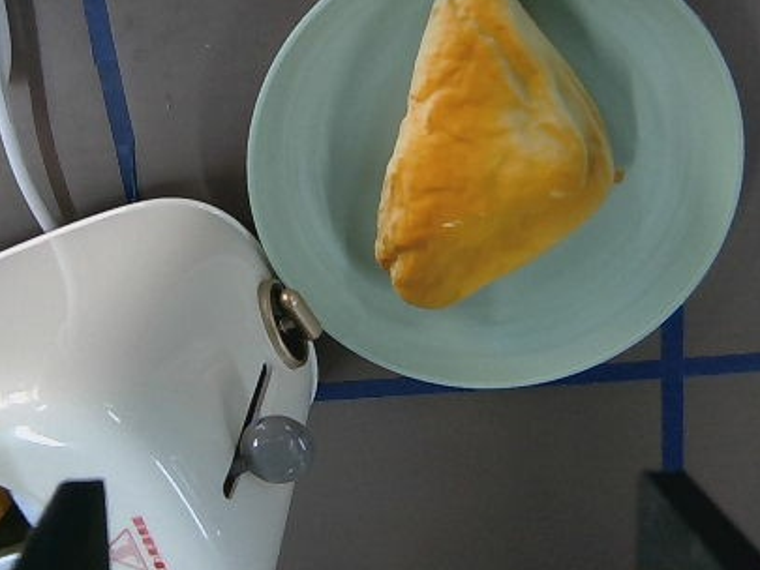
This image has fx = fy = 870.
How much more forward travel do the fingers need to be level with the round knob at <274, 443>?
11.8 cm.
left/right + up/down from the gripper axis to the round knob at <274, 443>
The gripper should go 2.1 cm left and 3.7 cm down.
